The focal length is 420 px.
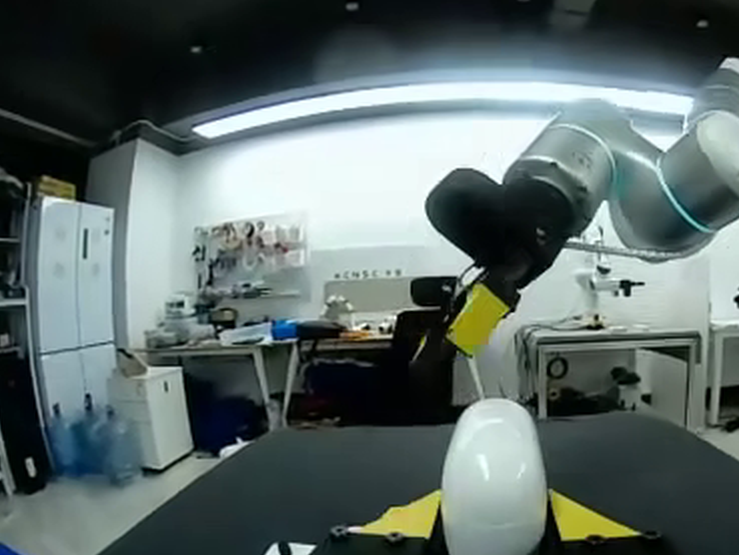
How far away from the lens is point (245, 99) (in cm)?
318.6

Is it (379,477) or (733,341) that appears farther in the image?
(733,341)

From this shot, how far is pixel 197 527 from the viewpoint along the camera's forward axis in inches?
14.22

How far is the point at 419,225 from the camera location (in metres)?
3.184

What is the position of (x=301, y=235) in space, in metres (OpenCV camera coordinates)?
(-0.560, -0.341, 3.396)

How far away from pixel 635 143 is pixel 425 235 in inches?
110.39

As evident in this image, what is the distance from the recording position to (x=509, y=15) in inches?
102.85

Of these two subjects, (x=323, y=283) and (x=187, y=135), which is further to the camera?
(x=187, y=135)

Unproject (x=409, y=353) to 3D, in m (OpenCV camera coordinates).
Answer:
(0.198, 0.381, 2.103)

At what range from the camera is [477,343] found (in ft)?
0.799

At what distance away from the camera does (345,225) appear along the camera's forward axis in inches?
131.12

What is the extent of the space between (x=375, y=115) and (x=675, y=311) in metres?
2.834

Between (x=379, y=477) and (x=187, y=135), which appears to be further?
(x=187, y=135)

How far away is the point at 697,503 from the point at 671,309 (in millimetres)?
2915

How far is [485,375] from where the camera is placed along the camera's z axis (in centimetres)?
298.1

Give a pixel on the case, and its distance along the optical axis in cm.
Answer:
(493,515), 7.8 cm

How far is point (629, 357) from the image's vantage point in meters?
2.726

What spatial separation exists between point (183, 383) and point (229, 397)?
39.9cm
